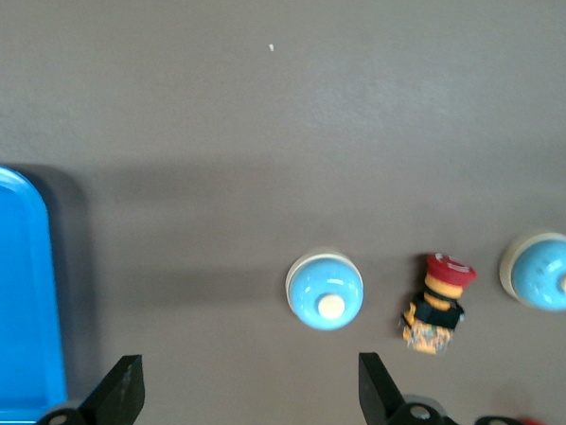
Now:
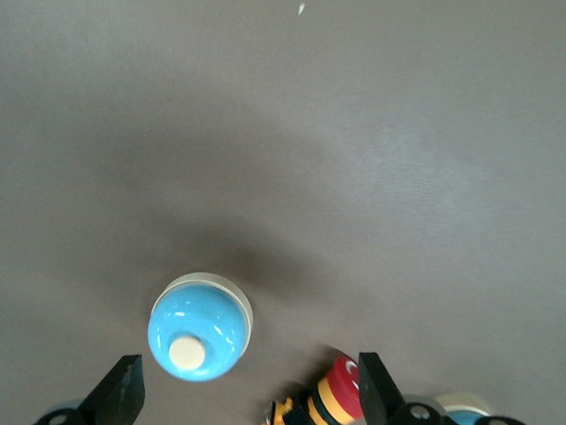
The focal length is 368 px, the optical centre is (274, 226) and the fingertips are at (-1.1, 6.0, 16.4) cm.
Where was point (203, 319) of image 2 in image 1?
[326, 281]
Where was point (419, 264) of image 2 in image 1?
[445, 163]
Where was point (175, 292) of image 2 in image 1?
[297, 276]
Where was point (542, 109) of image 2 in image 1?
[467, 11]
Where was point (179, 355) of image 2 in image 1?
[327, 311]
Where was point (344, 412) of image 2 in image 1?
[453, 287]
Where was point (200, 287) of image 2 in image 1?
[311, 263]
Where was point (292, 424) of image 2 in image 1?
[423, 316]
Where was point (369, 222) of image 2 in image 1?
[395, 156]
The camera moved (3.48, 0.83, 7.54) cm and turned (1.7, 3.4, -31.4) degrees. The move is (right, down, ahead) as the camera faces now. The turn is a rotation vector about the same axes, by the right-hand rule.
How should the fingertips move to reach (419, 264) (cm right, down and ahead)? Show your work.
Same point in image 1: (445, 163)
Lens distortion: small
With the camera's turn undone = (445, 163) rotated by (-1.7, -3.4, 31.4) degrees = (425, 265)
Parallax in x = 425 - 419 = 6 px, too small to triangulate
Depth by eye ~ 22.7 cm
Right of the camera = (x - centre x) * depth / focal length = (419 - 274) * 22.7 / 368 = 8.9 cm
Down from the camera = (y - centre y) * depth / focal length = (264 - 226) * 22.7 / 368 = 2.3 cm
From the fingertips = (right, down, depth) - fingertips = (8.9, 2.3, 22.7) - (-1.1, 6.0, 16.4) = (10.0, -3.7, 6.3) cm
Between the fingers? no
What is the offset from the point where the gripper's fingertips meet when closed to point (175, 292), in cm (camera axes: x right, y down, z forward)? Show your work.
Same point in image 1: (297, 276)
Lens distortion: small
With the camera's turn undone = (297, 276) rotated by (-1.7, -3.4, 31.4) degrees = (244, 285)
Parallax in x = 244 - 175 = 69 px
Pixels from centre = 244 - 274 = -30 px
Depth = (focal length * move right - pixels from centre * move ahead) / parallax = (368 * 3.48 - (-30) * 7.54) / 69 = (1280.64 - (-226.2)) / 69 = 1506.84 / 69 = 21.8 cm
Right of the camera = (x - centre x) * depth / focal length = (175 - 274) * 21.8 / 368 = -5.9 cm
Down from the camera = (y - centre y) * depth / focal length = (292 - 226) * 21.8 / 368 = 3.9 cm
From the fingertips = (right, down, depth) - fingertips = (-5.9, 3.9, 21.8) - (-1.1, 6.0, 16.4) = (-4.8, -2.1, 5.4) cm
Between the fingers? no
